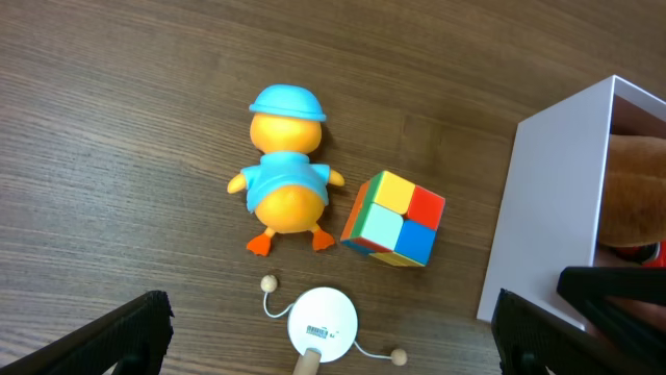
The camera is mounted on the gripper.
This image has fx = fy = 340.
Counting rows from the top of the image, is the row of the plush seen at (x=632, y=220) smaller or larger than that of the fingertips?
Smaller.
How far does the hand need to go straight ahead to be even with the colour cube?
Approx. 0.12 m.
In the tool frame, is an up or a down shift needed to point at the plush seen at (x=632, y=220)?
Down.
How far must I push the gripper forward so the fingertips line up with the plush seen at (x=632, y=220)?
Approx. 0.15 m.
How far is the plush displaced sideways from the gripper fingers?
Right 0.23 m.
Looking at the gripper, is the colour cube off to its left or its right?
Right.
